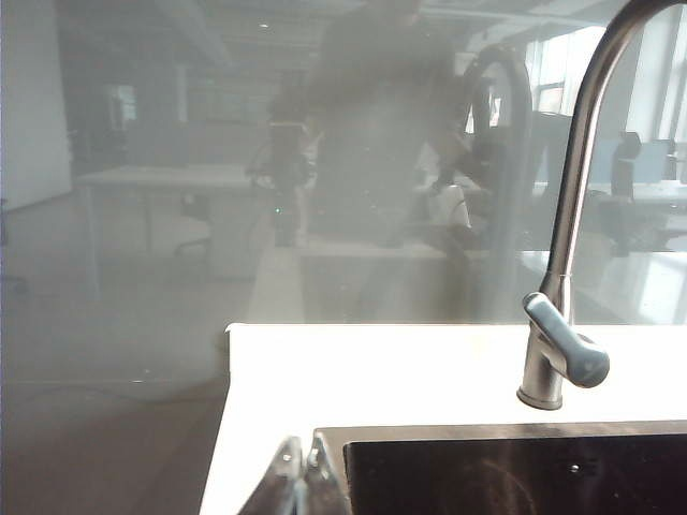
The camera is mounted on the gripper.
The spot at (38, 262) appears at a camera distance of 504 millimetres.
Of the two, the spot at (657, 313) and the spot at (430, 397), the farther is the spot at (657, 313).
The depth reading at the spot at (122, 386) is 548 millimetres.
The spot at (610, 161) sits 559 millimetres from the camera.
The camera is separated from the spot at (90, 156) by 485 millimetres.
